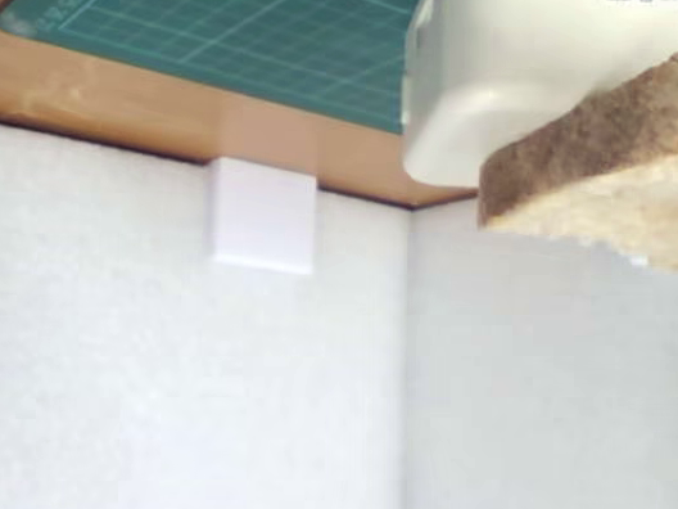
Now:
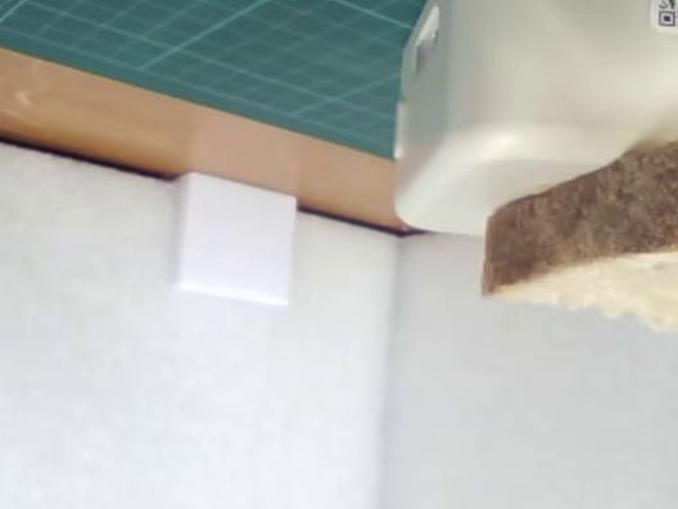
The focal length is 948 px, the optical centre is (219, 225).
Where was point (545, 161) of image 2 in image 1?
[521, 111]
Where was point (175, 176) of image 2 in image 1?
[207, 161]
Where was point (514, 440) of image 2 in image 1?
[522, 384]
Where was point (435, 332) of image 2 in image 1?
[448, 294]
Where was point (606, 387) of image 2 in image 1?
[602, 330]
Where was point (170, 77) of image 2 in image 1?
[206, 67]
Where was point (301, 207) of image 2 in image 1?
[320, 186]
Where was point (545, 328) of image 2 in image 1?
[546, 283]
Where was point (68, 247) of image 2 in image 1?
[116, 226]
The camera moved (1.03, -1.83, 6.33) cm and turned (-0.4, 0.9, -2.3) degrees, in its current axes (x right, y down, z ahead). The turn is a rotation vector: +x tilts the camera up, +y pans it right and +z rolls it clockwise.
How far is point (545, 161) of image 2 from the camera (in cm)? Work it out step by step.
Match in image 1: (521, 111)
Lens distortion: small
With the camera's turn undone = (521, 111) rotated by (0.4, -0.9, 2.3) degrees = (509, 117)
Disparity in y = 117 - 161 = -44 px
Pixels from centre = 117 - 225 = -108 px
Depth = (focal length * move down - pixels from centre * move ahead) / disparity = (948 * (-1.83) - (-108) * 6.33) / (-44) = (-1734.84 - (-683.64)) / (-44) = -1051.2 / (-44) = 23.9 cm
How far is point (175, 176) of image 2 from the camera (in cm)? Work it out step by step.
Match in image 1: (207, 161)
Lens distortion: small
With the camera's turn undone = (207, 161) rotated by (0.4, -0.9, 2.3) degrees = (195, 154)
Disparity in y = 154 - 176 = -22 px
Pixels from centre = 154 - 225 = -71 px
Depth = (focal length * move down - pixels from centre * move ahead) / disparity = (948 * (-1.83) - (-71) * 6.33) / (-22) = (-1734.84 - (-449.43)) / (-22) = -1285.41 / (-22) = 58.4 cm
